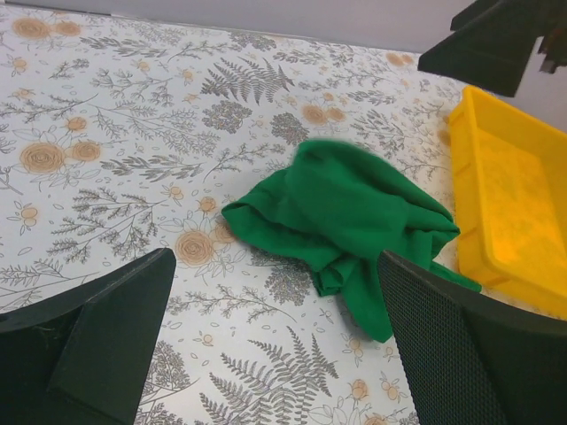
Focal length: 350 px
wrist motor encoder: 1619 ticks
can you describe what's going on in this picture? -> a green cloth lies on a pale surface with a leafy print, with part of a yellow container at the right edge. dark gripper fingers show at the bottom corners, and another dark shape pokes in at the top right.
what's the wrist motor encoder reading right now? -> 1619 ticks
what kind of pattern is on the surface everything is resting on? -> it has a botanical print of leaves, ferns and round flowers on a pale background.
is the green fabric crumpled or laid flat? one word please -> crumpled
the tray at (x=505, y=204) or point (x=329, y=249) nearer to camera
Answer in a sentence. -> When the tray at (x=505, y=204) and point (x=329, y=249) are compared by distance to the camera, the closer is point (x=329, y=249).
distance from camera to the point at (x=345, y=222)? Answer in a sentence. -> The point at (x=345, y=222) has a depth from the camera of 35.9 cm.
